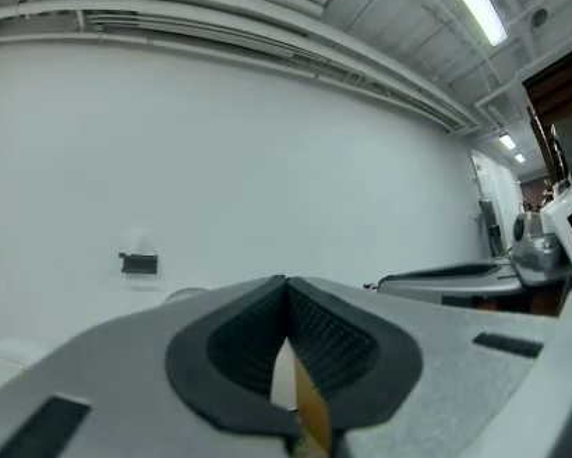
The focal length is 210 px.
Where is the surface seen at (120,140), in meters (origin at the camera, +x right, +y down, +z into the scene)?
(-0.940, -0.451, 0.926)

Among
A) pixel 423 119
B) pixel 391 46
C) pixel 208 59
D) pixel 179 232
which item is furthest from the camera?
pixel 423 119

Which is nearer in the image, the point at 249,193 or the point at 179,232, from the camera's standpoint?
the point at 179,232

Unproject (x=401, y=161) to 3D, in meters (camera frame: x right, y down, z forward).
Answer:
(1.170, -0.637, 1.889)

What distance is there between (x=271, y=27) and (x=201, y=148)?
973mm

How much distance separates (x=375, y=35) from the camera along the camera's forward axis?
134.0 cm

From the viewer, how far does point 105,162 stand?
35.01 inches

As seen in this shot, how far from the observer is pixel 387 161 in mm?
1786

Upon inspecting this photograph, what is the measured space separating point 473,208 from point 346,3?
10.443 ft

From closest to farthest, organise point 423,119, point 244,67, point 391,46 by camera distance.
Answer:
point 244,67 < point 391,46 < point 423,119

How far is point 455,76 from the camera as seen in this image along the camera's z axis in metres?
1.732

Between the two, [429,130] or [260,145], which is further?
[429,130]

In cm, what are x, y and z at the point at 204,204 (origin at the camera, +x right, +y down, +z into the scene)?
(-44.7, -12.3, 110.7)

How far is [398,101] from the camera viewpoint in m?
1.803

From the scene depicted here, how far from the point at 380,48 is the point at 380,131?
34.77 inches

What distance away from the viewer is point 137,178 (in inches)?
37.95

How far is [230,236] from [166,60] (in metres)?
1.307

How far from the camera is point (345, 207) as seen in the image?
149.8 centimetres

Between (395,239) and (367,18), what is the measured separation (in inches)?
76.39

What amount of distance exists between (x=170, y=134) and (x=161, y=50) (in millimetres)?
742

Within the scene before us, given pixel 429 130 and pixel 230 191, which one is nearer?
pixel 230 191

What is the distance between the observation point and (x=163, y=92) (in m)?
1.036

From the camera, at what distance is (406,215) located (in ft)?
5.892
